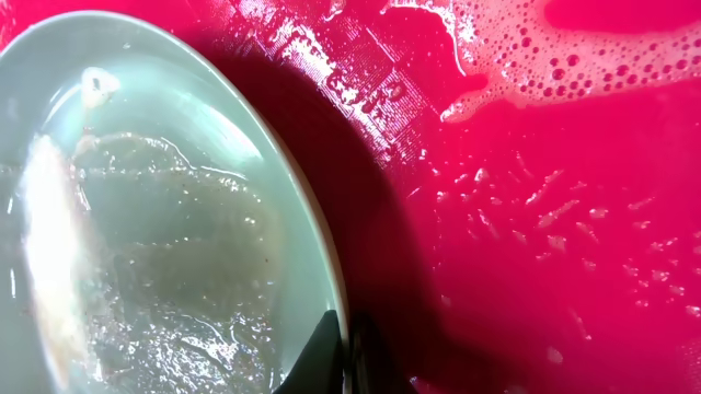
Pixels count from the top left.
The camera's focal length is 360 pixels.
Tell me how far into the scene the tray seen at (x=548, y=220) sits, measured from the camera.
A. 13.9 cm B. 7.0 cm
B
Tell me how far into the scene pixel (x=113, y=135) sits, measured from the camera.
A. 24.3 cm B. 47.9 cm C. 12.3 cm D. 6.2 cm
C
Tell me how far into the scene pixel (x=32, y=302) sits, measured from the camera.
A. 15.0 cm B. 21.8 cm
A
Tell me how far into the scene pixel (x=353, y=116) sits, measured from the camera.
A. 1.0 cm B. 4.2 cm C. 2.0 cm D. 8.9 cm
D
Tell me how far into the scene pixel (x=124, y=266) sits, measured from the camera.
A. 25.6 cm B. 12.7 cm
B
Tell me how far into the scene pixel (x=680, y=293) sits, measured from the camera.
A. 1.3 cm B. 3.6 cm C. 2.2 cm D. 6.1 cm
D
